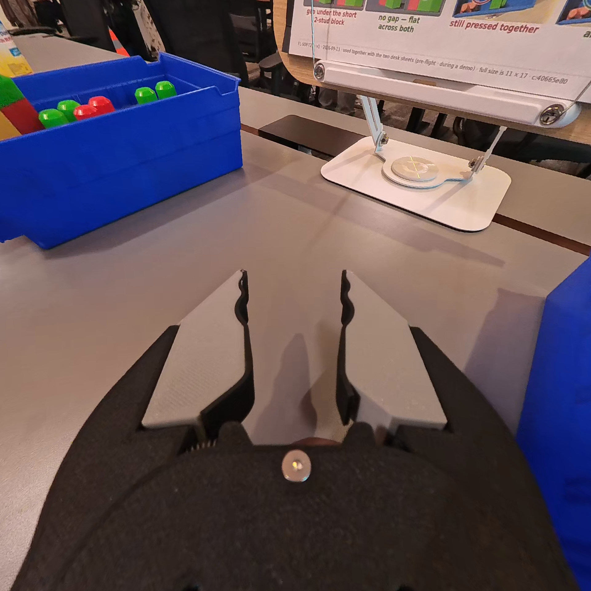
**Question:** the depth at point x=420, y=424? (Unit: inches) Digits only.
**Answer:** 2.4

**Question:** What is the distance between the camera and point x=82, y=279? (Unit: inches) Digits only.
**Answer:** 9.7

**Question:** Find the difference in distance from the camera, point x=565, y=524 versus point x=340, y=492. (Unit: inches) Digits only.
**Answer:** 2.0

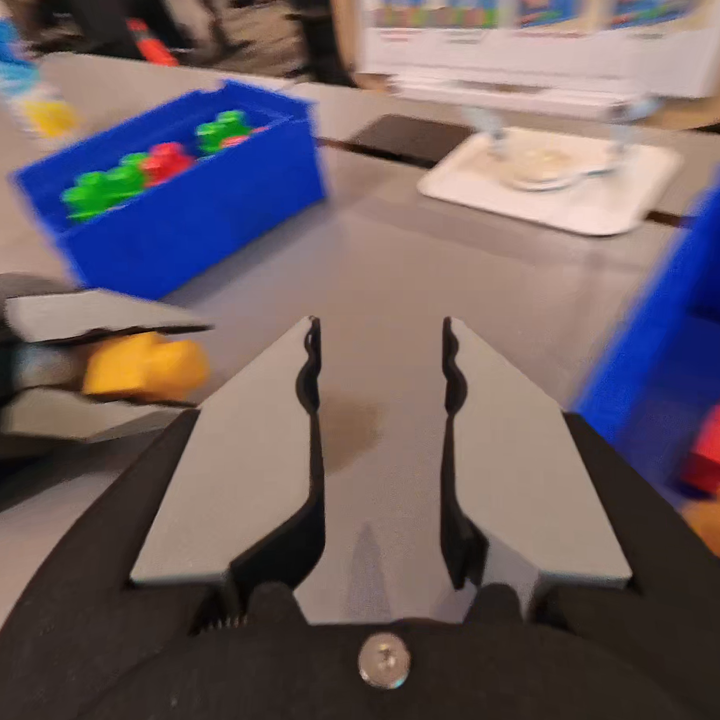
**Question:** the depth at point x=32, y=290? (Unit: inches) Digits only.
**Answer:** 9.6

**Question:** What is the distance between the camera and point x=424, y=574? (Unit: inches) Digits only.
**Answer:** 9.5

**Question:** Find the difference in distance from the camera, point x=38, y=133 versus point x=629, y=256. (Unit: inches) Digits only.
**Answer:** 18.1

